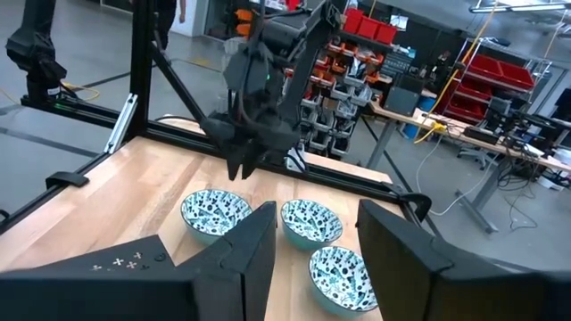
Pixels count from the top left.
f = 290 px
The depth of the spot at x=431, y=52 is 4.66 m.
Looking at the spot at x=49, y=146 and the spot at x=258, y=240, the camera sits closer to the spot at x=258, y=240.
The depth of the spot at x=221, y=124 is 0.45 m.
